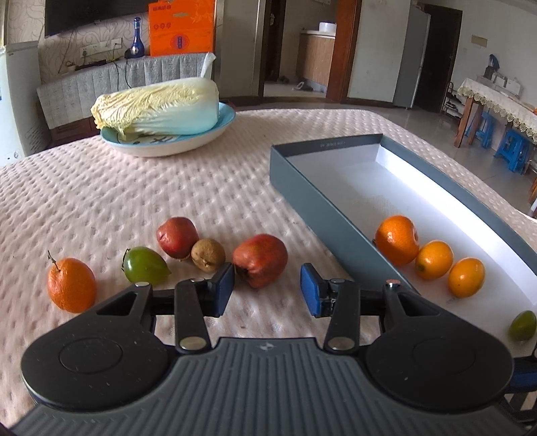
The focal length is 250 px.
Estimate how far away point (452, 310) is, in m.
0.14
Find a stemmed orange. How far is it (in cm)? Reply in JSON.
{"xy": [71, 285], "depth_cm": 11.8}
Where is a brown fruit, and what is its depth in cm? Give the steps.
Pixel: (207, 255)
Edges: (197, 267), (219, 242)
Span in pixels = √((219 - 197)² + (267 - 242)²) = 33 px
Actual span ≈ 2.2 cm
Distance = focal length · actual span / span in pixels = 250 · 2.2 / 33 = 16.7 cm
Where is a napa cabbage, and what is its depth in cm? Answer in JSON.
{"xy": [157, 107], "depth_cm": 28.8}
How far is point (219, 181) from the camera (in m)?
0.26
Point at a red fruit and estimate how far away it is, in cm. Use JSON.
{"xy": [260, 264], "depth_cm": 14.8}
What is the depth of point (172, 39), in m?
1.18
